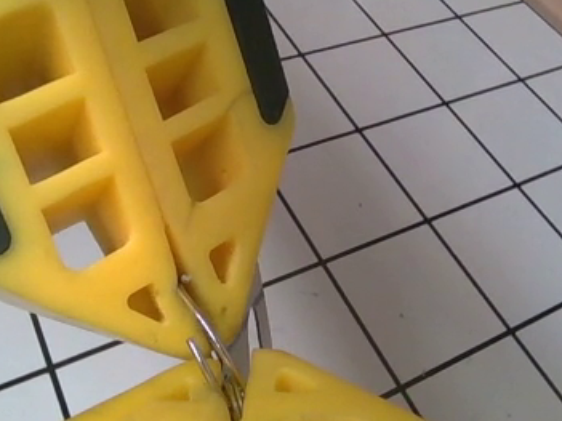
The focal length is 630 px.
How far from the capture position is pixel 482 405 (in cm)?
43.6

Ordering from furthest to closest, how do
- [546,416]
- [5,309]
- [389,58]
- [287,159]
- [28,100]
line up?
[389,58], [287,159], [546,416], [5,309], [28,100]

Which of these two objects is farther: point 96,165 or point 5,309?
point 5,309

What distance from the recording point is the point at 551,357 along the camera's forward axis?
18.46 inches

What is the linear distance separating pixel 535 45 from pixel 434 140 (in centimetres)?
20.8

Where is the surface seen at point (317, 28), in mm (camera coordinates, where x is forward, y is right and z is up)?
(625, 36, 182)

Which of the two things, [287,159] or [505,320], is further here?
[287,159]

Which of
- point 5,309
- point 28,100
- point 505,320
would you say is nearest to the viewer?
point 28,100

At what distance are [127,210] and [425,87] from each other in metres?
0.555

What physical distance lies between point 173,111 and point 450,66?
1.889 ft

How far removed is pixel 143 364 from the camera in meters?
0.399

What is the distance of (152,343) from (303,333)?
352 millimetres

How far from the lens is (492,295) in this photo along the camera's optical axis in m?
0.488

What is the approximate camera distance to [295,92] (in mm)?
567

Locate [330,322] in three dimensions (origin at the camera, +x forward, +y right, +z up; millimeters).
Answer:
(446, 33, -76)

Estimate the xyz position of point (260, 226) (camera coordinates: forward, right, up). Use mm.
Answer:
(100, -3, -2)

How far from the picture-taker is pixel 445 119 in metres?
0.587

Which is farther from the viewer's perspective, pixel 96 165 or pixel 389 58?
pixel 389 58

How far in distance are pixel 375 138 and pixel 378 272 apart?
132 mm

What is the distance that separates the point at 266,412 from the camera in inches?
2.94

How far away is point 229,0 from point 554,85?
62.9 cm

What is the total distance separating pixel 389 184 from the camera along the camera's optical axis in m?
0.527

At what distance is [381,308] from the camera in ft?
1.513
